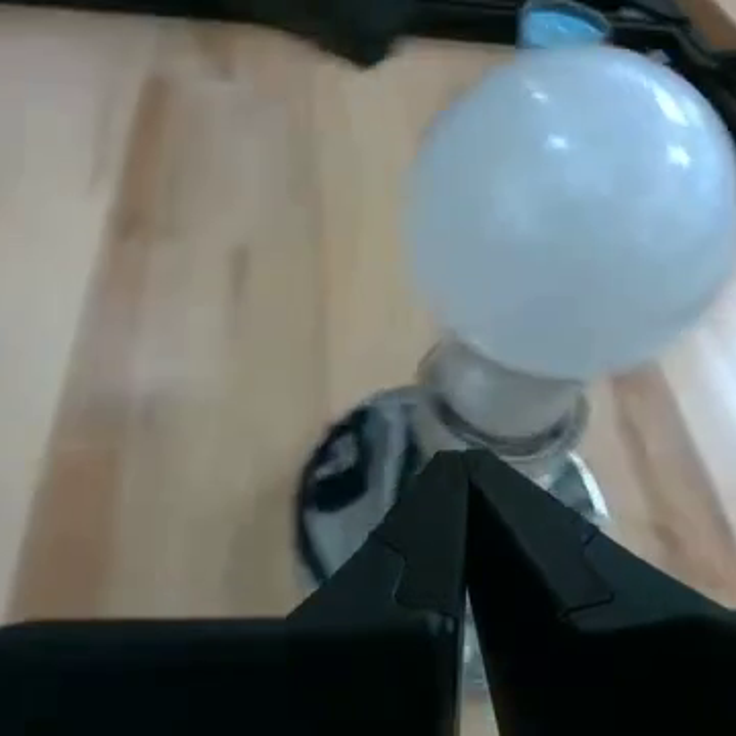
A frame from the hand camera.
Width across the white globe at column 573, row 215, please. 6.0 cm.
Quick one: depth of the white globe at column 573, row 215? 10.6 cm.
